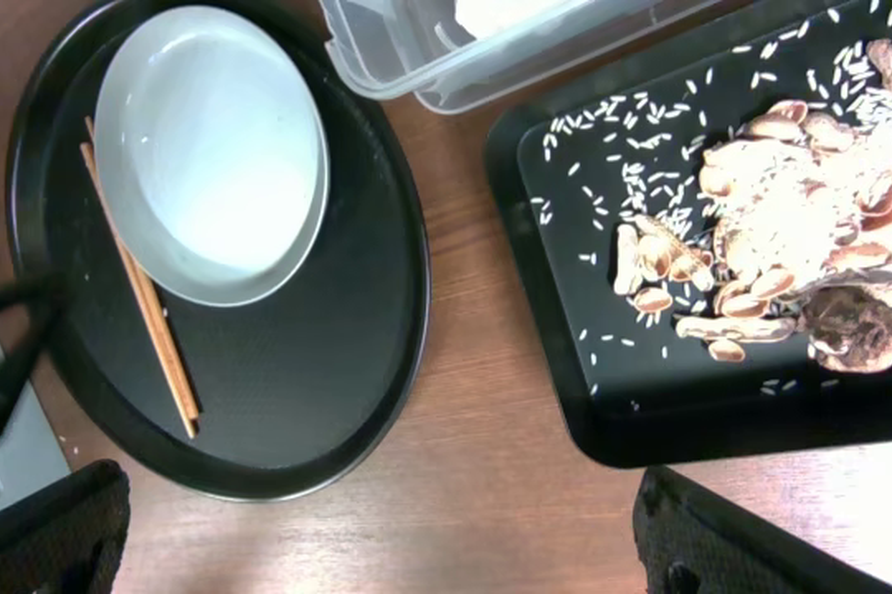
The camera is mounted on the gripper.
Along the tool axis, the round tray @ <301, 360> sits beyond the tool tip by 0.250 metres.
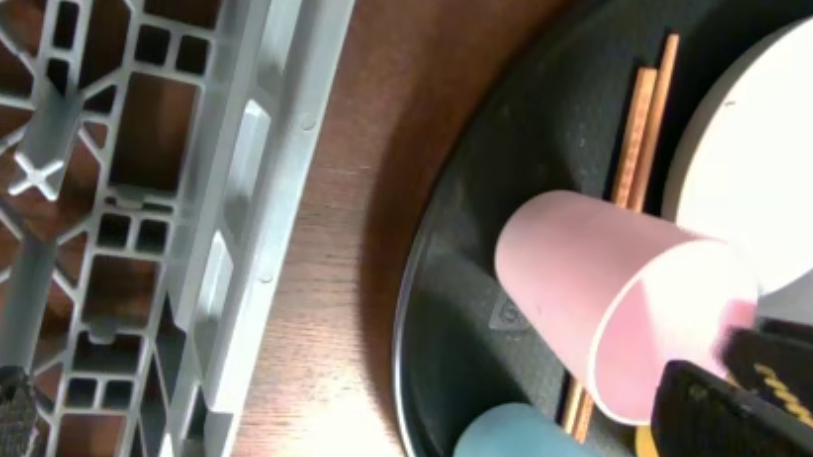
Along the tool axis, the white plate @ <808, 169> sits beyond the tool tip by 0.248 metres.
